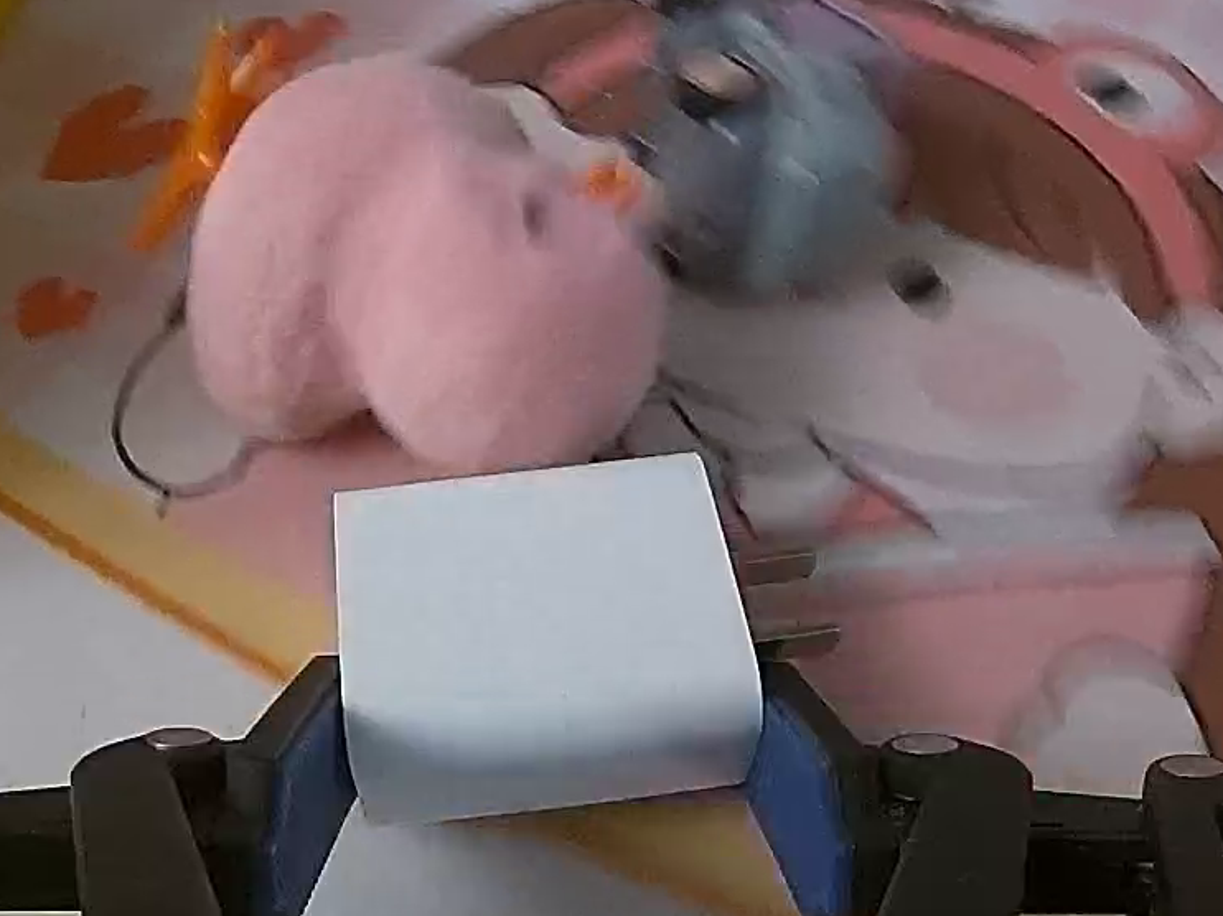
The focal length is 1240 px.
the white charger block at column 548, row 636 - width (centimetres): 4
